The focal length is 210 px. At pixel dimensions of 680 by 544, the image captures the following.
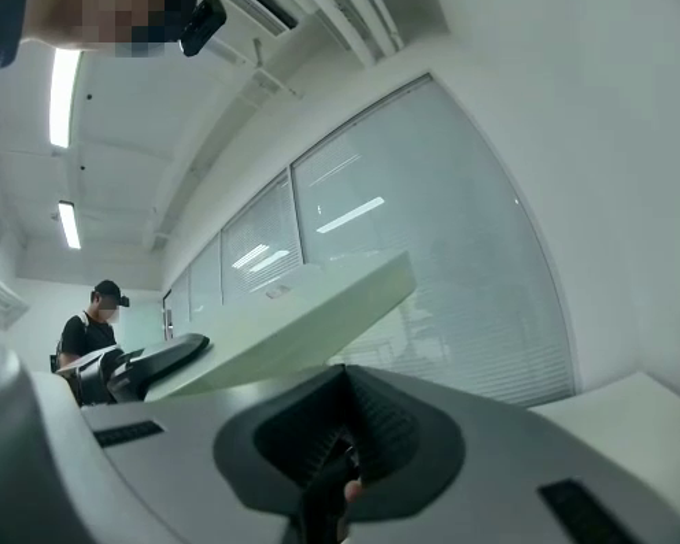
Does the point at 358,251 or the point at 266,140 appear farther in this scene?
the point at 266,140

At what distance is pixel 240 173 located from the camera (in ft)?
5.99

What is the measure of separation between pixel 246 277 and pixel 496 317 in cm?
156.6

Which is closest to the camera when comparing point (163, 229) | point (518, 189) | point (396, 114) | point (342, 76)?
point (518, 189)

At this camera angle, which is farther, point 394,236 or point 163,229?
point 163,229

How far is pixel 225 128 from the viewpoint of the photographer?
6.555 ft

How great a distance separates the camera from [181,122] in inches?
65.19

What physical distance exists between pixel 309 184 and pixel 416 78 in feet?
2.97

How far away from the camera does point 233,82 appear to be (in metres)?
1.40

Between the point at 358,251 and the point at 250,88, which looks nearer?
the point at 358,251

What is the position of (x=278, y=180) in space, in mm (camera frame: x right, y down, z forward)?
(-460, -683, 1426)

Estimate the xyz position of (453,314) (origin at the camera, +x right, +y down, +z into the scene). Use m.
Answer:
(0.425, 0.164, 0.712)

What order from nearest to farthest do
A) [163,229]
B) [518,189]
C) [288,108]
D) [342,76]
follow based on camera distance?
[518,189] → [342,76] → [288,108] → [163,229]

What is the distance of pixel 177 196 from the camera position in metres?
2.72

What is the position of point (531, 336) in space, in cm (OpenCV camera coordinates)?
(65.7, 23.2, 54.2)

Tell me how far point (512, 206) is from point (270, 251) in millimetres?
1353

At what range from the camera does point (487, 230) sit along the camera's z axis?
0.66 metres

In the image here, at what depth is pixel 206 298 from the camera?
1959 mm

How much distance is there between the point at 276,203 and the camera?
1411 millimetres

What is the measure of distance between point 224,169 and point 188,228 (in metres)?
1.19

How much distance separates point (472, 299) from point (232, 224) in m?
1.94

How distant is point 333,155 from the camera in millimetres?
1140

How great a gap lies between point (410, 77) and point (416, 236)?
97.0 cm
